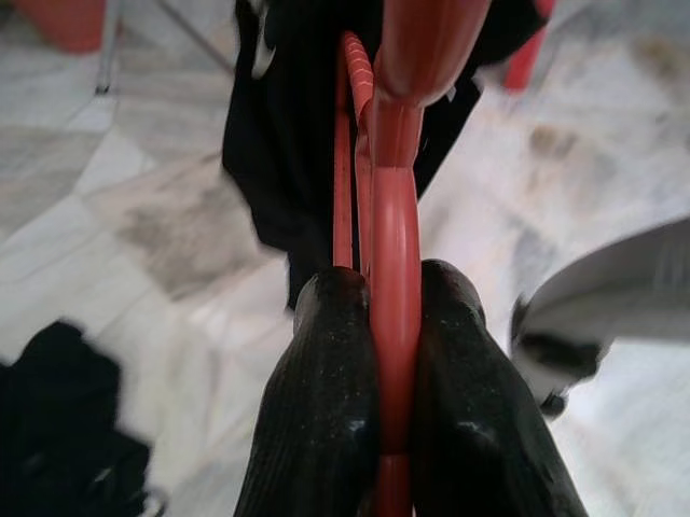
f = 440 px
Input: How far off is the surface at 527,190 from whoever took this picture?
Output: Roughly 95.0 cm.
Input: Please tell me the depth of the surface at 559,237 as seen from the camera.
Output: Roughly 90.4 cm.
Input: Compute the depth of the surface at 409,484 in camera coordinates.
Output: Roughly 6.5 cm.
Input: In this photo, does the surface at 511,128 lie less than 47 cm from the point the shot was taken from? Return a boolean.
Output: False
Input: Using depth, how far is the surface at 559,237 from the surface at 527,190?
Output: Roughly 12.5 cm.
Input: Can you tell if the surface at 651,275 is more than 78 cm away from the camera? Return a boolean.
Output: False
